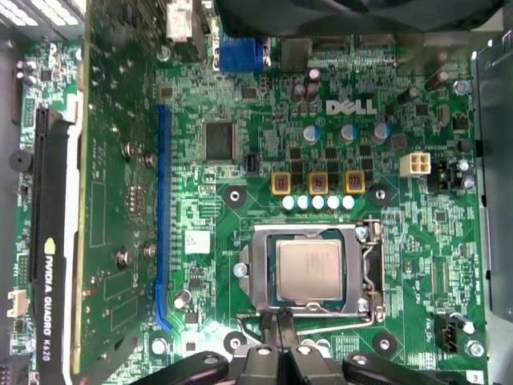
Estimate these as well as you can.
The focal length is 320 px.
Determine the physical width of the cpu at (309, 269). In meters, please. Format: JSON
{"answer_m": 0.032}
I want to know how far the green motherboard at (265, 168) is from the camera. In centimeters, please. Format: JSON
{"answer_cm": 16.6}
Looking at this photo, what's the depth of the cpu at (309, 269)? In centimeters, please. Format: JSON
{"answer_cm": 15.6}
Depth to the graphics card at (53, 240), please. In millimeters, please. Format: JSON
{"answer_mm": 97}
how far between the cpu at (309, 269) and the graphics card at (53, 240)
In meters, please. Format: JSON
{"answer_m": 0.109}
